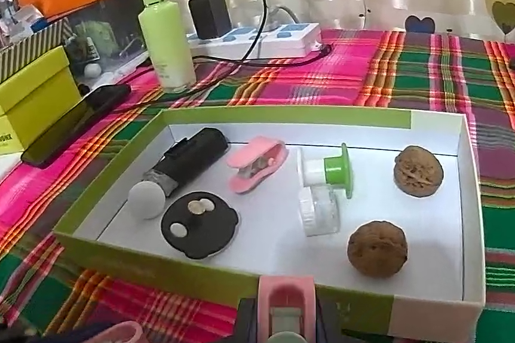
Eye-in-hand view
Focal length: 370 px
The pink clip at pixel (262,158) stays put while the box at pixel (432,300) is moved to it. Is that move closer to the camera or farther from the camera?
farther

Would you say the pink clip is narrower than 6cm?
Yes

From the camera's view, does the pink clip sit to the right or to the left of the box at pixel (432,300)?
left

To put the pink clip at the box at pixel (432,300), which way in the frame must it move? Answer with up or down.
down

